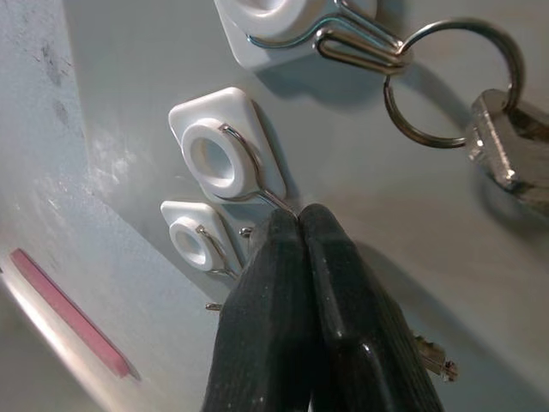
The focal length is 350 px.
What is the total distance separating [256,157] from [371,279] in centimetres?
5.9

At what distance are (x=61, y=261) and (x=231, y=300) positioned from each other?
44.4 centimetres

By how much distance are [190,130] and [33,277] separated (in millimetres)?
580

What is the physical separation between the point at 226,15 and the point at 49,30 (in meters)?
0.14

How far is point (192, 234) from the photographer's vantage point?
0.524ft

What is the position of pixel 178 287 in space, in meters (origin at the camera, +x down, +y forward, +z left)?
(0.057, 0.233, 0.061)

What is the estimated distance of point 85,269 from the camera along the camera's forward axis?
38.0 cm

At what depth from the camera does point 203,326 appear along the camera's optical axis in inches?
9.52

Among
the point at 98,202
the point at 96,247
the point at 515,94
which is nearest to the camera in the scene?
the point at 515,94

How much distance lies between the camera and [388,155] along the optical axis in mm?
86

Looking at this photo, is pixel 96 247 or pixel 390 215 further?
pixel 96 247

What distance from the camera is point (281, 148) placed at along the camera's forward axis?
10.9 cm

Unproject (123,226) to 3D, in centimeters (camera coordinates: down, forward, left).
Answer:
(1.6, 24.1, 10.1)

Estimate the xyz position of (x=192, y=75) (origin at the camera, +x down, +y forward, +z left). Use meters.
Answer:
(-0.041, 0.115, 0.026)

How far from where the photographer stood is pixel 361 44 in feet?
0.22

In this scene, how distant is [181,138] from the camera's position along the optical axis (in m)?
0.13

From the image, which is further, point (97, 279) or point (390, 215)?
point (97, 279)

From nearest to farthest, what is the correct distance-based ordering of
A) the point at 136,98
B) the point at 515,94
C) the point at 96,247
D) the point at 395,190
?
the point at 515,94
the point at 395,190
the point at 136,98
the point at 96,247

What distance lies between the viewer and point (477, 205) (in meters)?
0.08

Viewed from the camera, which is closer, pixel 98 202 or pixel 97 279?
pixel 98 202

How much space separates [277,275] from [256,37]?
0.06 meters

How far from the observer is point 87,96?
176mm

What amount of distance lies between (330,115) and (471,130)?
0.03 metres
